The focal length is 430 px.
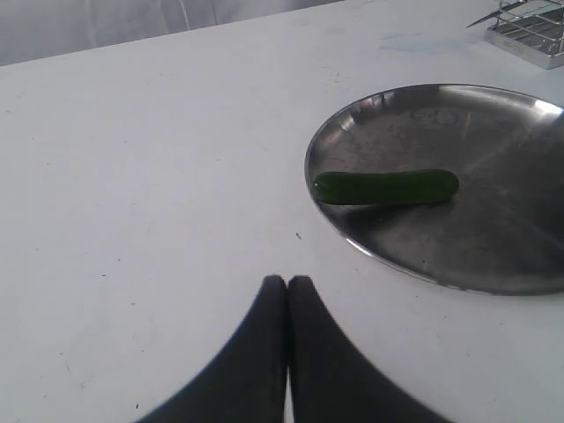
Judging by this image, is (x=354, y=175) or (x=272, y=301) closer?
(x=272, y=301)

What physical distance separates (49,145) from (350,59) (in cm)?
36.0

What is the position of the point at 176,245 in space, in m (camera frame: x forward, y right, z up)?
(0.314, -0.075, -0.039)

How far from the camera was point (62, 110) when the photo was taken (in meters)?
0.506

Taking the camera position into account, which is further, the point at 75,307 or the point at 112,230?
the point at 112,230

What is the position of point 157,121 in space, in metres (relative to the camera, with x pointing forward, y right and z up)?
(0.466, -0.132, 0.076)

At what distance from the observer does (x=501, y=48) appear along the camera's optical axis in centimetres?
53.4

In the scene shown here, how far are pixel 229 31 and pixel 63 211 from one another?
1.434 feet

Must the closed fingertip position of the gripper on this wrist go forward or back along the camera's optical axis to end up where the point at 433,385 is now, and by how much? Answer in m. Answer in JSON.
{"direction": "forward", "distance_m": 0.102}

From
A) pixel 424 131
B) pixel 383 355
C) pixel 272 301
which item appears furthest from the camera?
pixel 424 131

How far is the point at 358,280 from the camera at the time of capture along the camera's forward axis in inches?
10.89

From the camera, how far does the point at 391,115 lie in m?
0.421

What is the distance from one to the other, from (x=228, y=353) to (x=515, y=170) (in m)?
0.334

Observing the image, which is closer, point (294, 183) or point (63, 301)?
point (63, 301)

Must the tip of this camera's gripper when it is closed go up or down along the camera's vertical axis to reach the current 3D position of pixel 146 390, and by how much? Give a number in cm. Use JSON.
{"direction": "down", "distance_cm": 7.4}

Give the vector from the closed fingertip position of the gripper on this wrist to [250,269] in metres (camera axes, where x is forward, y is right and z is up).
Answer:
(0.171, -0.022, -0.020)

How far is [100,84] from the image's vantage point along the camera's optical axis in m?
0.558

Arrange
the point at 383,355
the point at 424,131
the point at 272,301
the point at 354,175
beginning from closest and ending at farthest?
the point at 272,301 → the point at 383,355 → the point at 354,175 → the point at 424,131

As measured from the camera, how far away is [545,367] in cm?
22.5

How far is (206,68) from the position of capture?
57.4cm

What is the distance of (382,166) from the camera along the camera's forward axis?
36.0 centimetres

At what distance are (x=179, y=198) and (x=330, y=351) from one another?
293 mm

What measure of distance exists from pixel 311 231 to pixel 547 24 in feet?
1.528

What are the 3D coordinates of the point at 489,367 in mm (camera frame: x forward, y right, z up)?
(227, 108, -91)

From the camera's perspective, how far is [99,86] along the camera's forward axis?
553 millimetres

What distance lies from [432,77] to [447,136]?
134 mm

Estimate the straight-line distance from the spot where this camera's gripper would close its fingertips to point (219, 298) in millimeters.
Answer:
164
